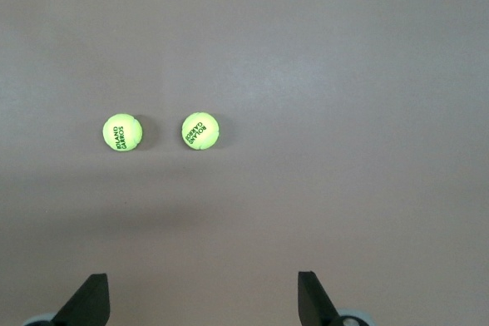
1. how much do i slide the jaws over and up or down so they're lined up on the tennis ball located at (200, 126)
In mm, please. No need to be exact. Don't use digits.
Left twenty-nine millimetres; up seventy-two millimetres
2. How far must you still advance to be level with the tennis ball located at (200, 126) in mm? No need to be exact. Don't use digits.
Four hundred fourteen millimetres
